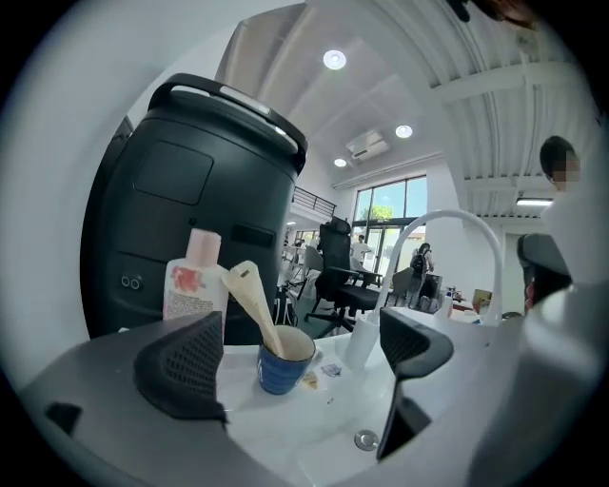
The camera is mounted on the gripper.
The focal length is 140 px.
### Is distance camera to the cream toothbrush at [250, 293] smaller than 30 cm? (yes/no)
yes

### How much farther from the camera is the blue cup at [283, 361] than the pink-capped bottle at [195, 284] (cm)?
3.7

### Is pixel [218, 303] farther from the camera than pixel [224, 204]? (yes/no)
no

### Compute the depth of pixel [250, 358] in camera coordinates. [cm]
19.9

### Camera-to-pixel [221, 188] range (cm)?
28.3

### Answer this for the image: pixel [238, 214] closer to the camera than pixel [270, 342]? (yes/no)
no

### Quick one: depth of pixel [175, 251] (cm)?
23.7

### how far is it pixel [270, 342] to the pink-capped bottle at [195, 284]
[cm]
11.4

